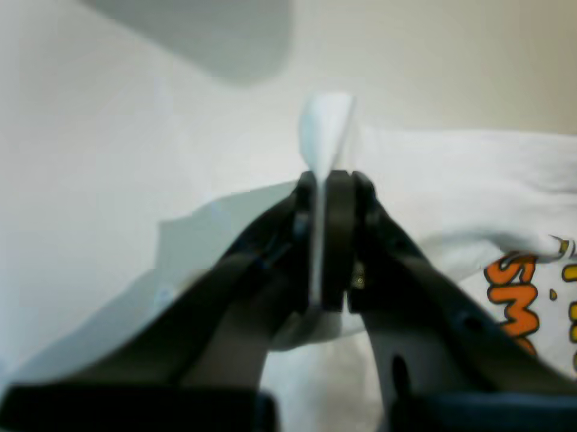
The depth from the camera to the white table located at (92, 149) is 19 cm.
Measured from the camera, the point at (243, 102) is 23 cm away.
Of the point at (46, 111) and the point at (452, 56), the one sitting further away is the point at (452, 56).
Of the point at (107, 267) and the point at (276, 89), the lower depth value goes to the point at (107, 267).
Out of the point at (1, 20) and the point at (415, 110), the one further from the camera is the point at (415, 110).
